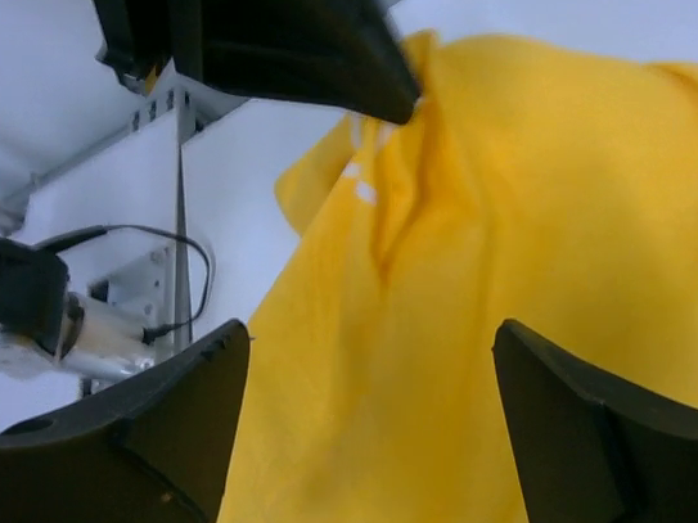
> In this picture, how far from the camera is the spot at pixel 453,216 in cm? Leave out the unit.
23.4
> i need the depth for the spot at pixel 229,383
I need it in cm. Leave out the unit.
13.0
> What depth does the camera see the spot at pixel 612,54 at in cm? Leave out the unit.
35.7
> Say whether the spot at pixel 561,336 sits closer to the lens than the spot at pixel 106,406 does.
no
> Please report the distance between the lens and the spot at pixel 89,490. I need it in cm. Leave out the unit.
6.8
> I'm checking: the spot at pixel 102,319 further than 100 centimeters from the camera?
no
